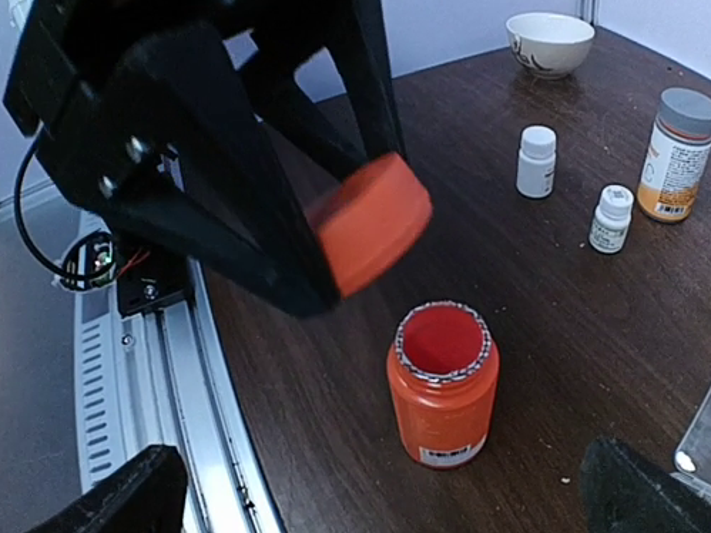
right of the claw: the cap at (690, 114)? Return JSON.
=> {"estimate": true}
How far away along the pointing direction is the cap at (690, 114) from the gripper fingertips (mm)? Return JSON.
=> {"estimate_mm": 252}
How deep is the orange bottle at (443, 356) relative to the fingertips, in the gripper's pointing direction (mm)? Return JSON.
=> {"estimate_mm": 116}
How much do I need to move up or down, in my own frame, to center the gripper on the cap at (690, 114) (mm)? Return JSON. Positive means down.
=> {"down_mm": -36}
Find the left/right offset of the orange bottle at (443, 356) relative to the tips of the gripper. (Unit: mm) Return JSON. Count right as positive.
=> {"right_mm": 30}
